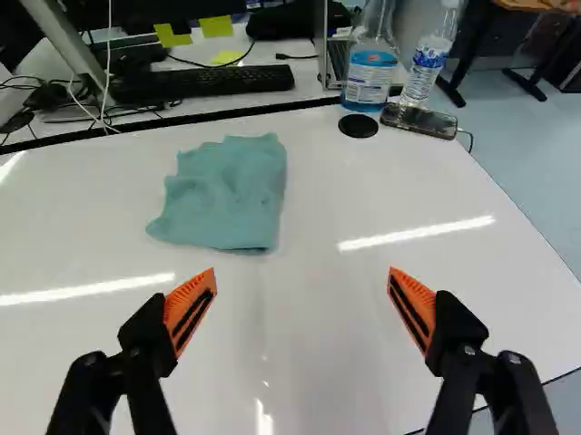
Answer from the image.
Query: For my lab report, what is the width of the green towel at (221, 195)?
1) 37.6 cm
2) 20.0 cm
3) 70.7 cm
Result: 2
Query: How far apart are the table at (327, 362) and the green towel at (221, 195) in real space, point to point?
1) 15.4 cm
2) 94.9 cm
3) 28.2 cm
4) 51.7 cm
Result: 3
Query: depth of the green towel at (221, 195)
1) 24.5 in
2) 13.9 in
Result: 2
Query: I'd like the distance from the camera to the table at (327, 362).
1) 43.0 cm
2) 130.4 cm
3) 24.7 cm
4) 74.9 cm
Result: 3
